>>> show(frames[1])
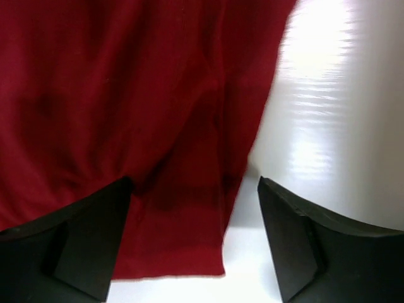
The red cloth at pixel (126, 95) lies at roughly 12.3 centimetres from the camera.
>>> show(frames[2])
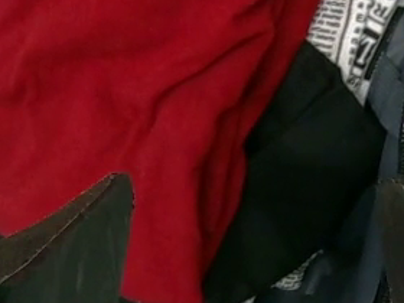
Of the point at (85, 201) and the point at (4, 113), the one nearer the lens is the point at (85, 201).
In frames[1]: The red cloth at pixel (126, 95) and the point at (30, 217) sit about 11.9 centimetres from each other.
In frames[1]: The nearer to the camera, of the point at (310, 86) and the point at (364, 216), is the point at (310, 86).
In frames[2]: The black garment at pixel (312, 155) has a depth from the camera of 27.6 centimetres.
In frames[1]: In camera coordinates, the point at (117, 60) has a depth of 11.4 centimetres.
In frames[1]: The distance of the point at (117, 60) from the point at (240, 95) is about 6.0 centimetres.
